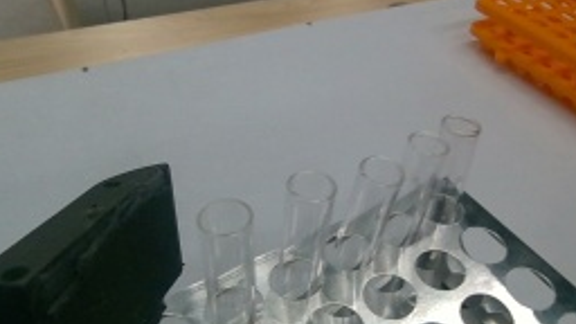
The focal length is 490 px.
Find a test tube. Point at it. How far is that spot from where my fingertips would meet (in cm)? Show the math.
Where the fingertips would meet: pixel (405, 182), depth ≈ 11.2 cm
Test tube: pixel (349, 246), depth ≈ 17.9 cm
Ahead = object depth - fingertip depth = 17.9 - 11.2 = 6.7 cm
Right of the fingertips ≈ -1.4 cm
Down from the fingertips ≈ 2.5 cm
Distance = sqrt(ahead^2 + right^2 + down^2) = sqrt(6.7^2 + (-1.4)^2 + 2.5^2) = 7.3 cm
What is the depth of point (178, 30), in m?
0.46
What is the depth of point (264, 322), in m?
0.15
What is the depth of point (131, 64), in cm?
38.1
